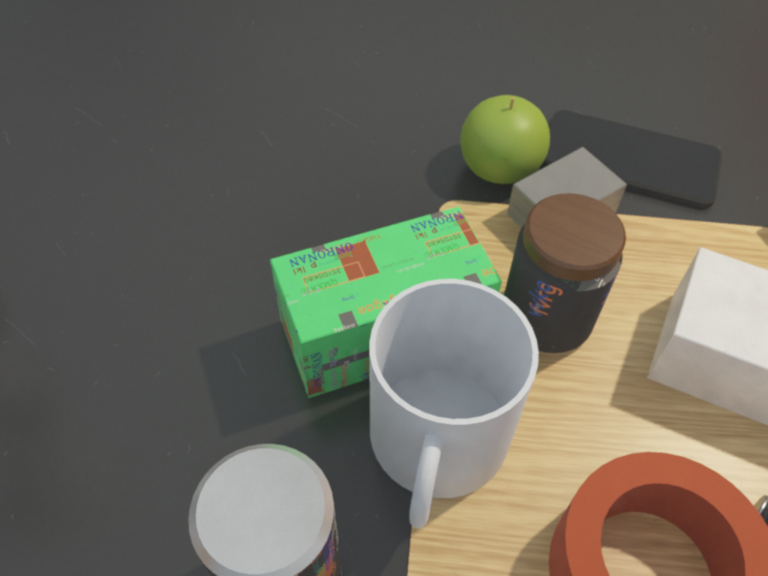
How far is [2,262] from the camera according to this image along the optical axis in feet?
1.892

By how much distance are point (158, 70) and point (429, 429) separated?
473 mm

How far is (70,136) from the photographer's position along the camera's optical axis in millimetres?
655

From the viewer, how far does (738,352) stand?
470mm

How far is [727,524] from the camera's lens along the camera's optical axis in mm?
421

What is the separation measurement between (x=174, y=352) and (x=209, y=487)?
0.652 feet

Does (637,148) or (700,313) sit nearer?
(700,313)

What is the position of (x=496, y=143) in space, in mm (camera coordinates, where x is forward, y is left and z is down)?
(581, -86, -110)

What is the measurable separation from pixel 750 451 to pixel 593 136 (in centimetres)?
28.8

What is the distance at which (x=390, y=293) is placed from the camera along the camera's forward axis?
47.5 centimetres

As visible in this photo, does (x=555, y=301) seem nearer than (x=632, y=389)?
Yes

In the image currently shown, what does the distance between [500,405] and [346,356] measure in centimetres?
10.7

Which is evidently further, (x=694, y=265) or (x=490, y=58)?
(x=490, y=58)

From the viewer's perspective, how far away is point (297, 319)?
0.463 meters

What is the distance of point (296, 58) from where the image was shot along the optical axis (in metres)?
0.718

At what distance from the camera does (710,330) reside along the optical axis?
1.572ft

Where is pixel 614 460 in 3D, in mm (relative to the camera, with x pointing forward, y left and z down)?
(439, -132, 99)

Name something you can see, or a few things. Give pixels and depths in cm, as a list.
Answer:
- phone [640, 157]: 63.8 cm
- box [360, 285]: 47.8 cm
